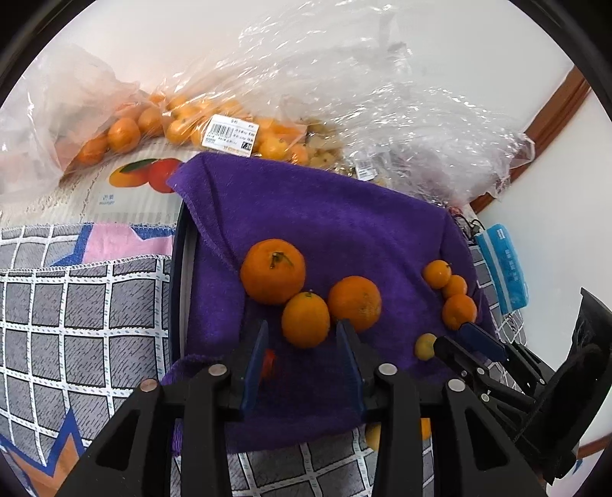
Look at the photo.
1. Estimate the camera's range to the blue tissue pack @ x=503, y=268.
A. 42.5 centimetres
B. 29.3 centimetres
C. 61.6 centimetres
B
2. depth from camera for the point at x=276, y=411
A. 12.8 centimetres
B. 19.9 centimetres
A
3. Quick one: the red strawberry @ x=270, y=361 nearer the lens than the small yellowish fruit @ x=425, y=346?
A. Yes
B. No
A
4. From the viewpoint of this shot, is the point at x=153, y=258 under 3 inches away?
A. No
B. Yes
A
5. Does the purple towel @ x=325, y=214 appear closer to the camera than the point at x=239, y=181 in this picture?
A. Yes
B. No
B
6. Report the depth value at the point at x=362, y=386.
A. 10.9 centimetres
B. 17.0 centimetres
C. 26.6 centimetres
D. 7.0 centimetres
D
